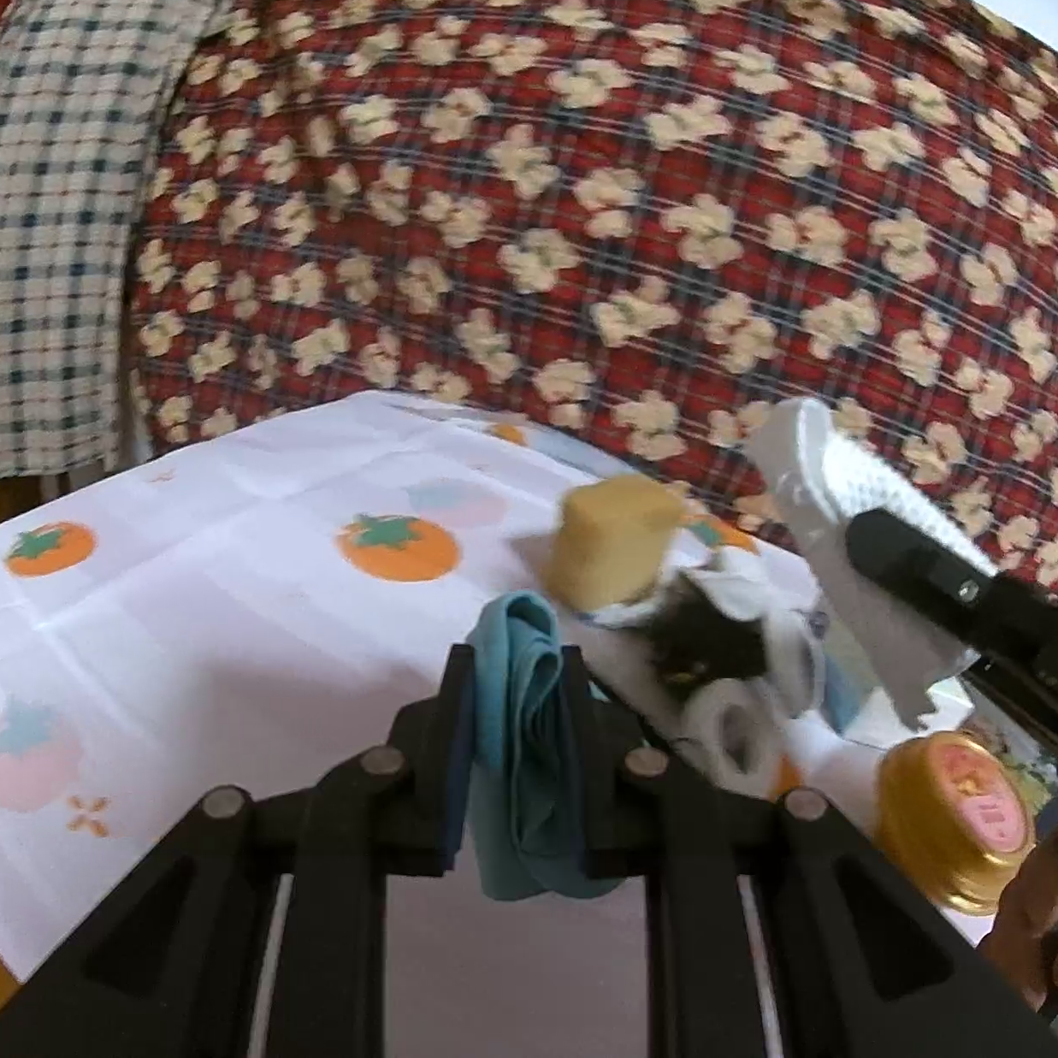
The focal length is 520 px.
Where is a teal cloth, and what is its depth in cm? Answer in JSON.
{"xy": [522, 831], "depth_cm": 9.8}
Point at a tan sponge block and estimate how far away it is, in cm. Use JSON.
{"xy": [617, 527], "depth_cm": 27.8}
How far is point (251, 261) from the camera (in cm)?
59.1
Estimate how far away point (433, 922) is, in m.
0.13
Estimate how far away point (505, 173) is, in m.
0.44
